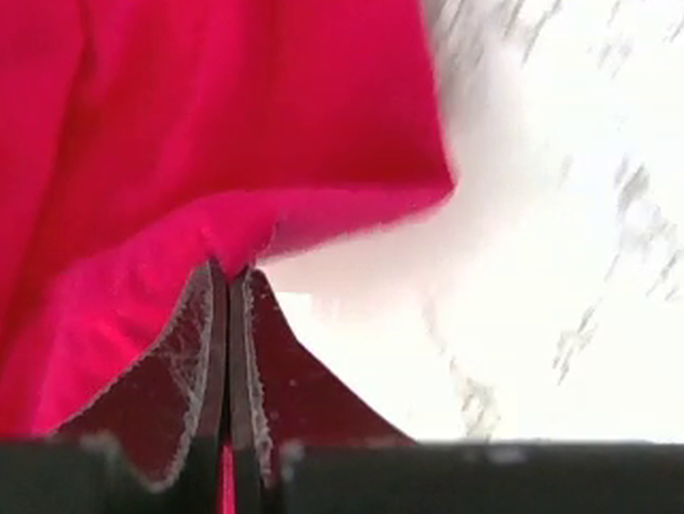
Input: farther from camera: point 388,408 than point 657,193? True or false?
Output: true
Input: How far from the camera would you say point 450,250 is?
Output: 25.4 centimeters
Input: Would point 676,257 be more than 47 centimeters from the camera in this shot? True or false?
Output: false
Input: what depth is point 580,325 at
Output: 25.1 centimeters
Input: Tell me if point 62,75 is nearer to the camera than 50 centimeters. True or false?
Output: true
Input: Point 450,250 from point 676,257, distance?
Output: 6.1 centimeters
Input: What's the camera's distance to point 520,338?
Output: 25.6 centimeters
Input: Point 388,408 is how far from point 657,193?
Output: 10.3 centimeters
